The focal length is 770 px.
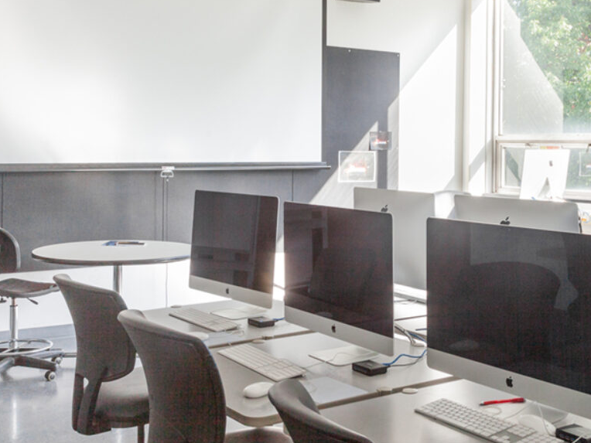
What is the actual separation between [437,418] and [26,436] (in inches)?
95.0

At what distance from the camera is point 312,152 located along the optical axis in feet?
21.6

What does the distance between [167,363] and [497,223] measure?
1.42 meters

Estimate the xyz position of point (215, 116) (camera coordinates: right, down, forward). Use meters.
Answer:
(-0.62, -0.83, 6.02)

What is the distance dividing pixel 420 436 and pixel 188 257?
9.56 ft

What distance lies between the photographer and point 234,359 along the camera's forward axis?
8.36 feet

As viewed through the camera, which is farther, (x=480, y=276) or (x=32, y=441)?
(x=32, y=441)

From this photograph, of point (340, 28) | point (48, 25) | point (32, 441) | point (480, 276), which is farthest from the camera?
point (340, 28)

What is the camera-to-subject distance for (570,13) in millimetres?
6877

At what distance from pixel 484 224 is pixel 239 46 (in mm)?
4419

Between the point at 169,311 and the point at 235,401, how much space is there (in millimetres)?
1219

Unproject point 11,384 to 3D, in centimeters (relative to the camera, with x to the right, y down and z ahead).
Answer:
(-161, 92, 452)

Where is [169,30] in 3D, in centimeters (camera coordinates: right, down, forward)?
(-94, -144, 577)

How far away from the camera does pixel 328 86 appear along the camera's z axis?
6629 millimetres

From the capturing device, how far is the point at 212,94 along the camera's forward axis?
5.99 meters

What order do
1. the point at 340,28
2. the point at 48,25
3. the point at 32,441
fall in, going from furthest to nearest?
the point at 340,28 > the point at 48,25 > the point at 32,441

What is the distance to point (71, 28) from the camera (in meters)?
5.36

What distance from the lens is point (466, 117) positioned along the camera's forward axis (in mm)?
7535

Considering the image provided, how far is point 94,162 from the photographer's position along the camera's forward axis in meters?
5.52

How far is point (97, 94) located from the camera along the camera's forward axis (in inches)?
217

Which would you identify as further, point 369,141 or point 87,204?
point 369,141

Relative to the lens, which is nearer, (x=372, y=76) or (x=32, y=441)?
(x=32, y=441)

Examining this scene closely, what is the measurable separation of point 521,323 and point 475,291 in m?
0.18
